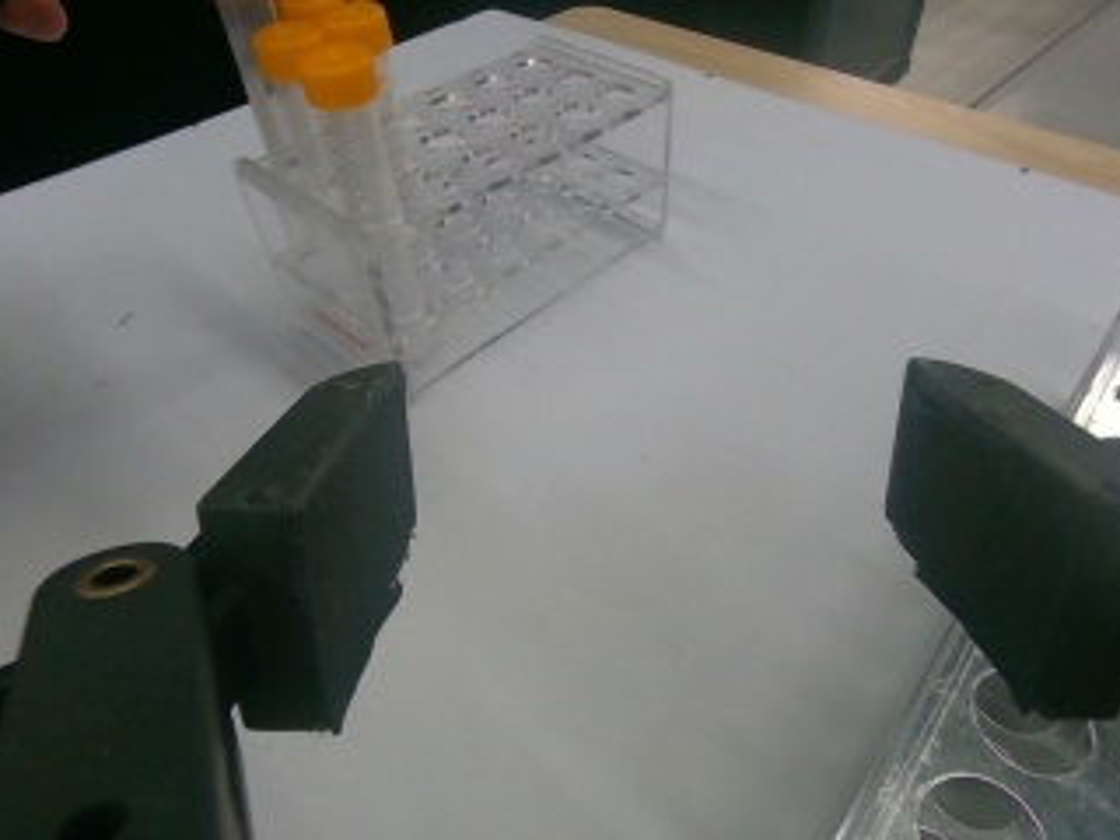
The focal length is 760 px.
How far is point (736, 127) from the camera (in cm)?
43.5
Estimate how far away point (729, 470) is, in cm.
26.2
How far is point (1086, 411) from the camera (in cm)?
17.7
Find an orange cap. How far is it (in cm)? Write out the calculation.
Location: (337, 71)
Opposite edges: (299, 75), (376, 75)
Size in pixels = 376 - 299 = 77 px
Real size ~ 2.0 cm
Depth = focal length * real size / size in pixels = 760 * 2.0 / 77 = 19.7 cm
